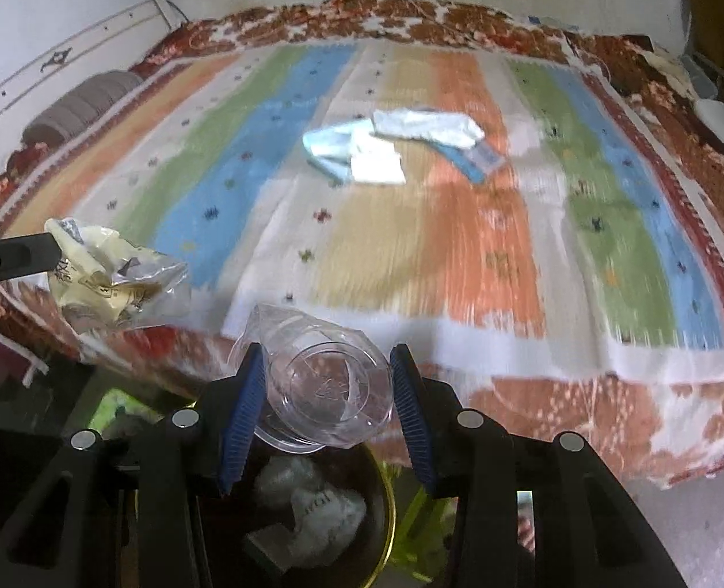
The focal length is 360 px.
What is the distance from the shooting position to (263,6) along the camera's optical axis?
989mm

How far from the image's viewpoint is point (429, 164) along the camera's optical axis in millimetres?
428

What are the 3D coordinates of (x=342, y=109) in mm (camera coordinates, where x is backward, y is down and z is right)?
(-529, -304, -28)

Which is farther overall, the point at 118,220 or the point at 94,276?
the point at 118,220

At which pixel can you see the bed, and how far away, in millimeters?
[445, 145], 437 millimeters

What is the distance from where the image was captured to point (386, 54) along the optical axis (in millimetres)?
705

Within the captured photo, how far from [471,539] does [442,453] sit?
0.025m

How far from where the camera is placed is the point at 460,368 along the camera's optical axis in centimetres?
26.9

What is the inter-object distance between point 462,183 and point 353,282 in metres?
0.206

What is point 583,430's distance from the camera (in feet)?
0.837

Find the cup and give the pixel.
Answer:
[325, 392]

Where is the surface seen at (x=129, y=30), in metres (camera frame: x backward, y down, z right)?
(-0.868, -1.032, -0.893)

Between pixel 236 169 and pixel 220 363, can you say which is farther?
pixel 236 169

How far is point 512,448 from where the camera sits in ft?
0.236

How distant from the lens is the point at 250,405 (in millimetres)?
95

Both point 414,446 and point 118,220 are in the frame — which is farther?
point 118,220

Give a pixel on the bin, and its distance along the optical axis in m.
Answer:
(376, 549), 0.242 m

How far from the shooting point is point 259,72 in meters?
0.688

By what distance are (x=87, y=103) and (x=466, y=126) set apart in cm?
100.1

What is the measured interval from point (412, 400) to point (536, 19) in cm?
131.1
